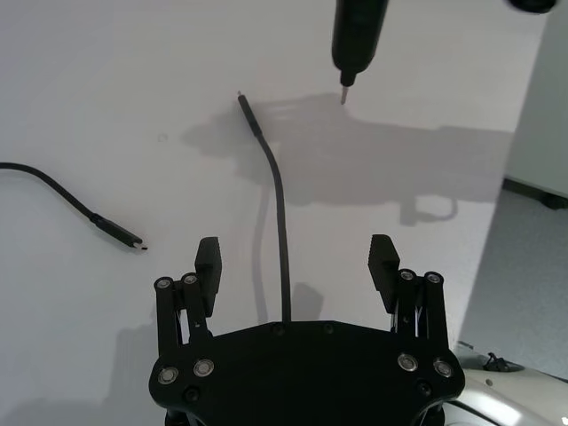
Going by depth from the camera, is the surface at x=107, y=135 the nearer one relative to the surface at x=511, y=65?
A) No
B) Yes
B

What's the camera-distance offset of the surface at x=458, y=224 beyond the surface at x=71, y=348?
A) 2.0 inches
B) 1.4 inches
B

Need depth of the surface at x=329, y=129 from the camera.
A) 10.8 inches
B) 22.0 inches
A

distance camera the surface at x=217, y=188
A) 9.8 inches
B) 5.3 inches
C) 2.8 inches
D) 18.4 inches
A

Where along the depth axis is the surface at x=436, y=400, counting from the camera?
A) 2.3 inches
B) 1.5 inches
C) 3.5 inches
C

